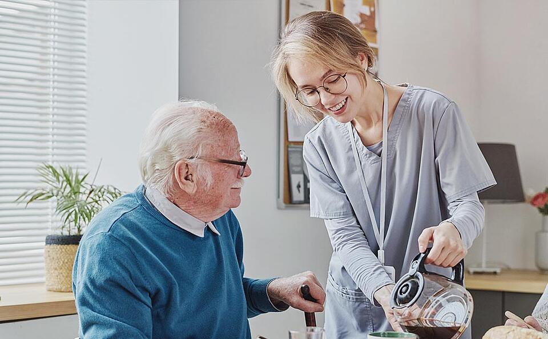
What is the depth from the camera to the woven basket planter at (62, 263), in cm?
230.5
